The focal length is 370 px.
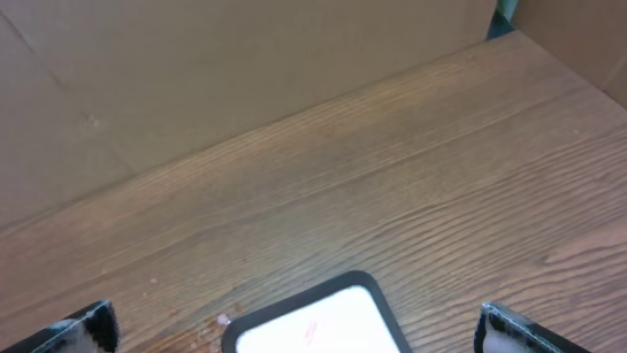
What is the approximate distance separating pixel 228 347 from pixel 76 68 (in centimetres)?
39.9

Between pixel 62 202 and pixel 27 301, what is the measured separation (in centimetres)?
16.7

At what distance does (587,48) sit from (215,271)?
2.116 ft

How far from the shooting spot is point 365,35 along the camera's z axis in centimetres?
58.8

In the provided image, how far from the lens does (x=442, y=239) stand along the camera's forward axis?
48.8cm

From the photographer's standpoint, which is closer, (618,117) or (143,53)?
(143,53)

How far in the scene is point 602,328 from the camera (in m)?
0.408

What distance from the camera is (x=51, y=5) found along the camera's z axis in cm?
40.4

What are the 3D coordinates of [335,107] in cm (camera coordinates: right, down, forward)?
(3.7, -11.9, 65.0)

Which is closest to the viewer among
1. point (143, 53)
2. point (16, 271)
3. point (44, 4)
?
point (44, 4)

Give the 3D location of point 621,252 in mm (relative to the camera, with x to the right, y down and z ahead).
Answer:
(361, 89, 451)

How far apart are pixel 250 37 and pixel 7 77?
30.7cm

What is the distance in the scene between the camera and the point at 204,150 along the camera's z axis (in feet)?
2.075

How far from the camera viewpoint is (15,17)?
399 mm

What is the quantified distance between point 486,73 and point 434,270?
1.231 feet

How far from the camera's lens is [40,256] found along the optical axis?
1.803ft

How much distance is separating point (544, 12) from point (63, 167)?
0.812 meters

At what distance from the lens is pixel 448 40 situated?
2.169 feet

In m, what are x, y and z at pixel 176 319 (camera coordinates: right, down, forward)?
(-0.177, 0.184, 0.468)

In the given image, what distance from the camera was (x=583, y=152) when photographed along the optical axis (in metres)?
0.536

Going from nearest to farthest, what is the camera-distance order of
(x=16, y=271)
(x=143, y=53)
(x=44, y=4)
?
(x=44, y=4), (x=143, y=53), (x=16, y=271)

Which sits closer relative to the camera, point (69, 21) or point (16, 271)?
point (69, 21)

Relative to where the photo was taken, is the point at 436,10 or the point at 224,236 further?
the point at 436,10
